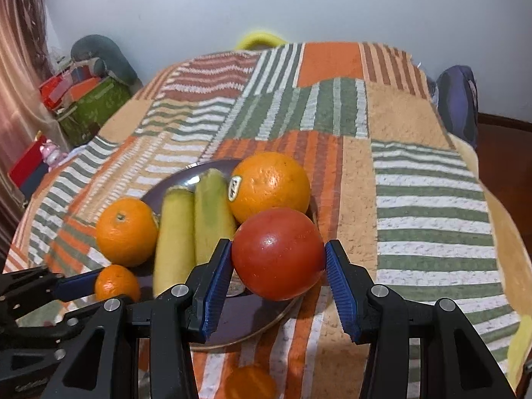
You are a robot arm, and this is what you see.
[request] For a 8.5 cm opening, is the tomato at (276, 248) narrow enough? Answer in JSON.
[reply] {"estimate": true}
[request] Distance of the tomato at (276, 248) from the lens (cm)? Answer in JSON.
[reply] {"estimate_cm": 10}
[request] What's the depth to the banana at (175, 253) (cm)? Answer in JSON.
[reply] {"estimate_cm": 16}
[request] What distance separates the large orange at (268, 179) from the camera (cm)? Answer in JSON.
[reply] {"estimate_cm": 17}
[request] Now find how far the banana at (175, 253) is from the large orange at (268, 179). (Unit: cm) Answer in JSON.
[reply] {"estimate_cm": 9}
